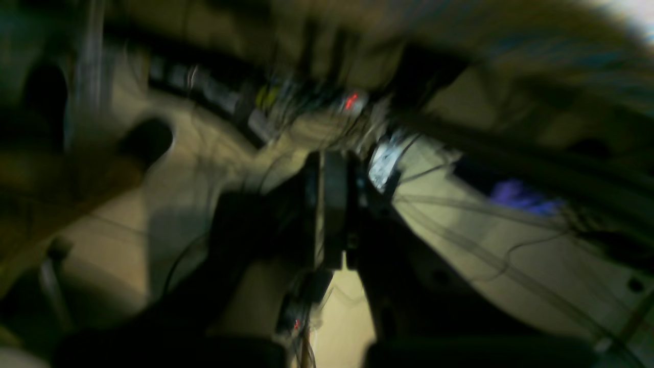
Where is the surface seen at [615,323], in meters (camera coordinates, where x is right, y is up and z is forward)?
(1.499, -0.727, 1.437)

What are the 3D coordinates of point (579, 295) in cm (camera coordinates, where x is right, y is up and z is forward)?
(120.5, -52.9, 133.4)

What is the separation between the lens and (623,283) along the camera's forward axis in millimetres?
1338

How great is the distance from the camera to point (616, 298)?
53.96 inches

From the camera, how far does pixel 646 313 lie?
1.438 metres

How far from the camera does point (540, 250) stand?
3.926ft

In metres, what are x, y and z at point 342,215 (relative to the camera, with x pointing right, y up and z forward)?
(0.003, -0.010, 0.092)

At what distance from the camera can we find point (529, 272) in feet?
4.064

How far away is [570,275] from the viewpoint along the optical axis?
127.8cm

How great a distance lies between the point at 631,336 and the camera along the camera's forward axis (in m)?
1.505

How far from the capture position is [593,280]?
4.286 ft

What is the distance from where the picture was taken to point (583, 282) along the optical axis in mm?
1304
